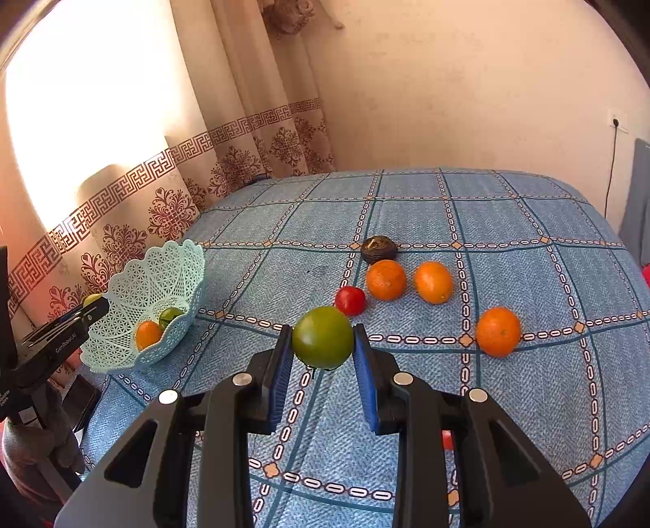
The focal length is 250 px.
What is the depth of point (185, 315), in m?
0.204
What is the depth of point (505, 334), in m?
0.144
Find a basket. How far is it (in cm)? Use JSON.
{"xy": [163, 276], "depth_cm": 32.0}
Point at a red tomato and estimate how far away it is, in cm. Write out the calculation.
Position in the image: (351, 300)
Endpoints: (338, 289), (363, 311)
Apparent size = sqrt((363 - 338)**2 + (311 - 289)**2) = 33 px
True size ~ 3.1 cm
Distance from the camera = focal length * true size / apparent size = 250 * 3.1 / 33 = 23.5 cm
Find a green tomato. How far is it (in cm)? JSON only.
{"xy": [322, 337], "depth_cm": 10.4}
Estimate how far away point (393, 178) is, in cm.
45.6
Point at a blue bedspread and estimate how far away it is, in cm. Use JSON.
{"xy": [529, 227], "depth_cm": 24.5}
